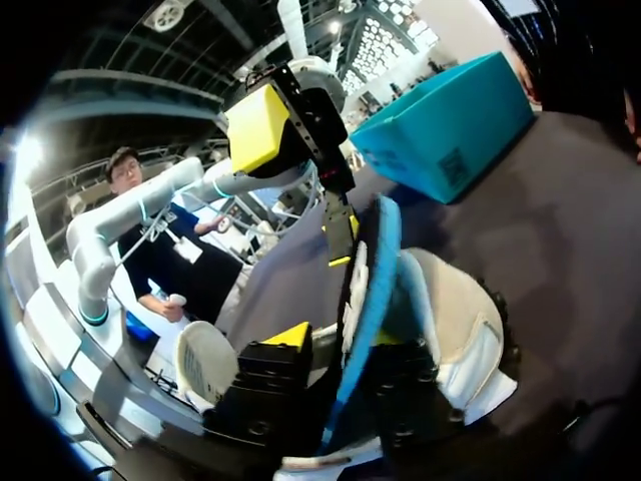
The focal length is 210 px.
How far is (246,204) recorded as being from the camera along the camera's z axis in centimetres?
487.3

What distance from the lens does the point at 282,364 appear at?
0.233ft

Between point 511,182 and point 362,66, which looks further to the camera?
point 362,66

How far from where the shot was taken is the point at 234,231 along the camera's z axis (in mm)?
4010

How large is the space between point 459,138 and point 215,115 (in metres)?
7.536

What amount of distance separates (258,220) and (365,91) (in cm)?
579.8

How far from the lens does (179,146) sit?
5.058 m

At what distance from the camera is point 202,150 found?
5919mm

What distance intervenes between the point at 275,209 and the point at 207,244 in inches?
69.08

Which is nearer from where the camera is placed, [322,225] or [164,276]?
[322,225]

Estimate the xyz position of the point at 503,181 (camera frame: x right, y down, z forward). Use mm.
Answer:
(223, -86, 204)

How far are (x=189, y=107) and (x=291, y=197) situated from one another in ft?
17.032

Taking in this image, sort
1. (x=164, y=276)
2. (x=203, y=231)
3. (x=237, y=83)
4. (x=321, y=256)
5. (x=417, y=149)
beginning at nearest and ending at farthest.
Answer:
(x=417, y=149), (x=321, y=256), (x=164, y=276), (x=203, y=231), (x=237, y=83)

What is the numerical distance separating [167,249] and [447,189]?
1033 mm

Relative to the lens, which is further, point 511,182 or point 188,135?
point 188,135

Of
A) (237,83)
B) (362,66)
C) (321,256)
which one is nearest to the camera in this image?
(321,256)

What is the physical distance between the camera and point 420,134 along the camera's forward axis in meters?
0.218

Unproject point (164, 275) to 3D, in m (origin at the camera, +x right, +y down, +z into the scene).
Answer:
(-0.767, 0.129, 0.718)

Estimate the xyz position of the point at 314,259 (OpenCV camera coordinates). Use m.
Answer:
(-0.046, 0.029, 0.484)

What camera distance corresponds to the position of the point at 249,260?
3.379 m

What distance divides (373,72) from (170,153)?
750.6 cm

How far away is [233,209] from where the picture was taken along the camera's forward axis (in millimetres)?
4844

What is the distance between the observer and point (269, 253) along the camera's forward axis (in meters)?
0.909
